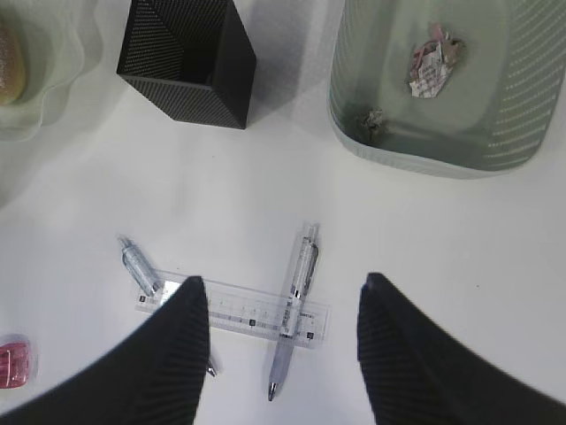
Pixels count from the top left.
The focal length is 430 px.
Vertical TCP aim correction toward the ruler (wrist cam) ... Down.
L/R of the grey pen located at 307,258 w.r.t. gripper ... Right.
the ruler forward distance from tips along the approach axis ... 0.203 m.
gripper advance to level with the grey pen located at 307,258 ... 0.218 m.
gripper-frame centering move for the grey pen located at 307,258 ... 0.026 m to the right and 0.131 m down.
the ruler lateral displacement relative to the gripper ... 0.030 m to the left.
